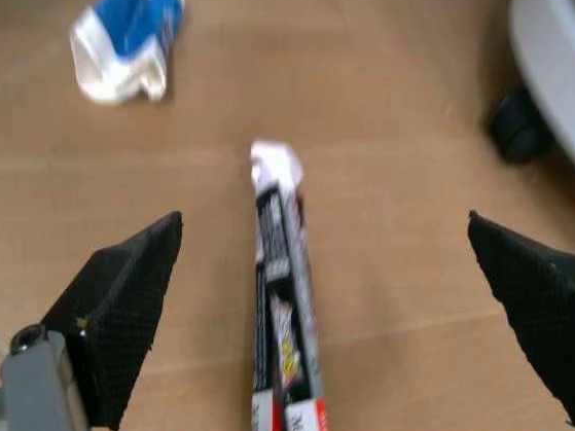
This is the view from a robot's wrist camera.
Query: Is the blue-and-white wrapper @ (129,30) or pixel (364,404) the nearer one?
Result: pixel (364,404)
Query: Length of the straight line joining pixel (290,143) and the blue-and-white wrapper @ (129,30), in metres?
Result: approximately 0.169 metres
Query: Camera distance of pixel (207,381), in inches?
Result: approximately 9.1 inches
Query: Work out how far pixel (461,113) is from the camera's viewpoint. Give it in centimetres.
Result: approximately 37.3 centimetres
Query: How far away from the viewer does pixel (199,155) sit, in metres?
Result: approximately 0.305 metres
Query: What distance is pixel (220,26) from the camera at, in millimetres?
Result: approximately 380 millimetres
